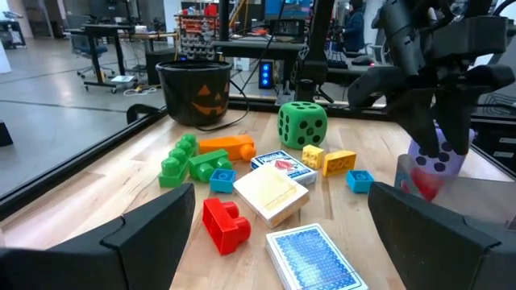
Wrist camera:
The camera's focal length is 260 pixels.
Put a dot at the midpoint of the blue block near 222,177 and the green block near 301,115: is the green block near 301,115 to the dot's right or left?
=> Right
To approach the blue block near 222,177 from the side facing the green block near 301,115, do I come in from the right or left, in the camera view?
=> Right
